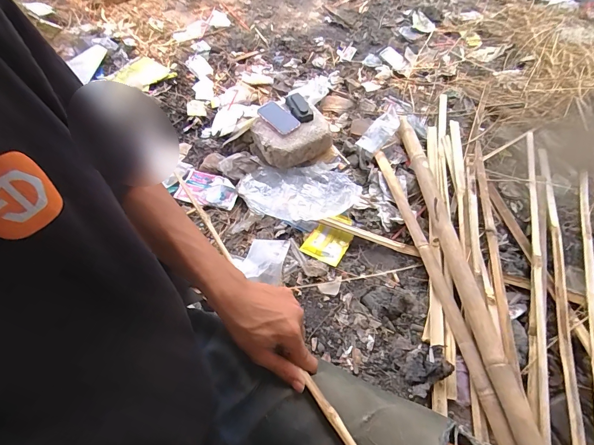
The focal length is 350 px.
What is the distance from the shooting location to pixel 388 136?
3.411 feet

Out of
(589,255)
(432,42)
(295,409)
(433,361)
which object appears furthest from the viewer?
(432,42)

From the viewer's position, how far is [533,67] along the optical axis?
1.17m

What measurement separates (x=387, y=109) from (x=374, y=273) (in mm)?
564

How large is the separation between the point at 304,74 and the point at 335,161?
0.40 metres

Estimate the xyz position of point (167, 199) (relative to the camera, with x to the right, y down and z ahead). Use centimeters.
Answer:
(-16.6, -2.9, 45.1)

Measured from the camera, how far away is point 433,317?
0.75 m

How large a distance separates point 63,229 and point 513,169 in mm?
1093

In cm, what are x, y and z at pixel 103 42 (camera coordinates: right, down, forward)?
(-70.1, -65.1, 127.6)

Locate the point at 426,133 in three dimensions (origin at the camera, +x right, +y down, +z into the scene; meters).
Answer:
(0.395, -0.272, 1.075)

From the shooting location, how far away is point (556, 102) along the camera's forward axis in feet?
3.48

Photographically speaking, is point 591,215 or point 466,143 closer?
point 591,215

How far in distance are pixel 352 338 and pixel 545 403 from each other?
1.222 feet

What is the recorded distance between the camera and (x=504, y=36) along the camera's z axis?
1282mm

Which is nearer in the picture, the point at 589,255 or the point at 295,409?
the point at 295,409

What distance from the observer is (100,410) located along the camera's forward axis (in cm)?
28.5

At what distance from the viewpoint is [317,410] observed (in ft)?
1.35

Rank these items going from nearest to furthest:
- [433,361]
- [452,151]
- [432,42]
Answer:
1. [433,361]
2. [452,151]
3. [432,42]

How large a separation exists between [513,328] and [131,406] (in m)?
0.74

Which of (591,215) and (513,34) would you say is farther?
(513,34)

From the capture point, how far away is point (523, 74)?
1.16 metres

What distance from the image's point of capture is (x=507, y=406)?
0.63m

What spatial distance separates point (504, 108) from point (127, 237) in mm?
1133
